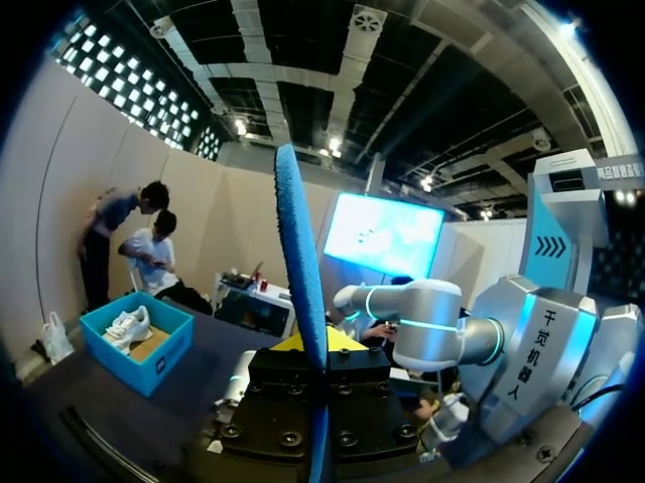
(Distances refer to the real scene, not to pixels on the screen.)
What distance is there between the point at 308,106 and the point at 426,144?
333.2 centimetres

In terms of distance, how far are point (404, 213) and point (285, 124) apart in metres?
5.784

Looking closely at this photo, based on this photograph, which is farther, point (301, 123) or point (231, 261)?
point (301, 123)

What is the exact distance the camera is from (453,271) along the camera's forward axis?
2.273 meters

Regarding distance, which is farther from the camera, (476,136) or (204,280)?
(476,136)

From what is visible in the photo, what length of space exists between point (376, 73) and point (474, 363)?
474.8 centimetres

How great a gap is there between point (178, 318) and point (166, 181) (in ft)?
6.626

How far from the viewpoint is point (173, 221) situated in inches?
58.05

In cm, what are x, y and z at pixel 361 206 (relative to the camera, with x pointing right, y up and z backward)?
(38.2, 37.3, -196.5)

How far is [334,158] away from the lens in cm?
717.9

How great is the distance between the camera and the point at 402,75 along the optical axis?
9.807ft

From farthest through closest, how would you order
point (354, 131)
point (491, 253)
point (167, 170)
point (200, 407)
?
point (354, 131), point (491, 253), point (167, 170), point (200, 407)

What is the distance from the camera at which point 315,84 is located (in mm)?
3756

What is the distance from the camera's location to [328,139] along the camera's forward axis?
6.260 meters

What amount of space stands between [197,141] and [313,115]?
12.952ft

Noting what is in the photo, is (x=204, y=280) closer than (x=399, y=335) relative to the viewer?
No

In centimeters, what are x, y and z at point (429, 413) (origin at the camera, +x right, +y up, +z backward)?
(65.5, -100.3, -85.6)

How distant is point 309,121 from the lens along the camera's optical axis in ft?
18.125

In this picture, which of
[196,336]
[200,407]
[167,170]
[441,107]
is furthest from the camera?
[441,107]

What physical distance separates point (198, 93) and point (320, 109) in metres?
3.872

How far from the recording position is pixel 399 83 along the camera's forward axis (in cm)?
320.6

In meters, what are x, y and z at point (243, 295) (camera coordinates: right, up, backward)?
(-0.717, -0.456, -1.854)

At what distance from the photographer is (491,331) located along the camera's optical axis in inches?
13.83
